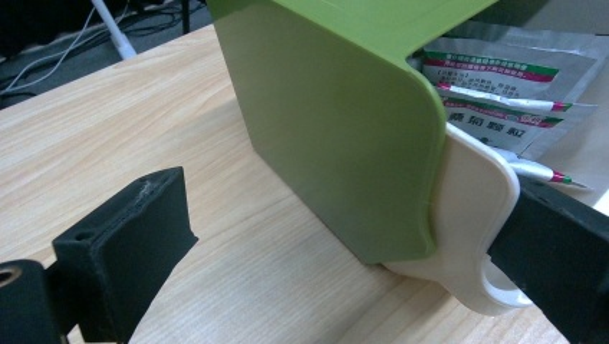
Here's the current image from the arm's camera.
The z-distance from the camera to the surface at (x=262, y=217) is 202 mm.
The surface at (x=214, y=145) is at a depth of 245 mm.
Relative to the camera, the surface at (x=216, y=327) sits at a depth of 164 mm.
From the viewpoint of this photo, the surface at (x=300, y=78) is 118 mm away.
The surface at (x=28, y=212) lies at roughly 222 mm from the camera.
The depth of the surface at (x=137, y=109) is 281 mm.
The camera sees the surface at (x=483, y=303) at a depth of 103 mm.
